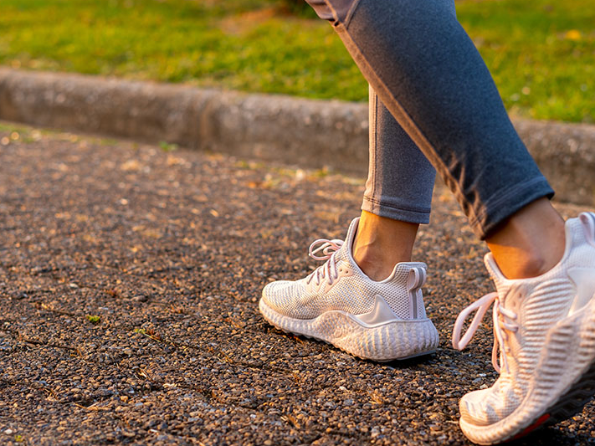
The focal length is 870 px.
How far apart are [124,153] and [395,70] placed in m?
2.60

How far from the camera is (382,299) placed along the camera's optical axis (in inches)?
65.3

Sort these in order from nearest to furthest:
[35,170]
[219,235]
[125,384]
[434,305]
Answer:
[125,384]
[434,305]
[219,235]
[35,170]

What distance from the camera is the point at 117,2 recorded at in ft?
21.6

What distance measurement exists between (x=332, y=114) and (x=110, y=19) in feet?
9.02

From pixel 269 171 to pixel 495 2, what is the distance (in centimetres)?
308

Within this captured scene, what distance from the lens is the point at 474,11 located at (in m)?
5.48

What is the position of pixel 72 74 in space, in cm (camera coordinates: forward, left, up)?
(447, 116, 76)

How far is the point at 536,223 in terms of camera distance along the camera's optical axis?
1244mm

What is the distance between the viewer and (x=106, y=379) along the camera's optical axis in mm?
1576

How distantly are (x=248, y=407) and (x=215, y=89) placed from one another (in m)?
2.71

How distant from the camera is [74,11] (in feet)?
20.1

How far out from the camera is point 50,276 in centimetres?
215

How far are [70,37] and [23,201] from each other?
2.57 meters

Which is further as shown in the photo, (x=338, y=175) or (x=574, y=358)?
(x=338, y=175)

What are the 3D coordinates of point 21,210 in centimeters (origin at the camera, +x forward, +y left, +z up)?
(275, 87, 4)

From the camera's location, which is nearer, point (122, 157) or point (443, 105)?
point (443, 105)

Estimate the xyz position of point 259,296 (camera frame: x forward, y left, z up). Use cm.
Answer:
(205, 9, -17)

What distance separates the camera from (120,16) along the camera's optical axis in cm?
585

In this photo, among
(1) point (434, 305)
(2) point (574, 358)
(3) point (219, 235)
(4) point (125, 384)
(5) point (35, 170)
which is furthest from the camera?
(5) point (35, 170)

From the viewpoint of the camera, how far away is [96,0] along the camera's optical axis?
6.71 meters

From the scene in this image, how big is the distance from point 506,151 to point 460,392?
50 centimetres

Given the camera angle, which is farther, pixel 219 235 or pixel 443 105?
pixel 219 235
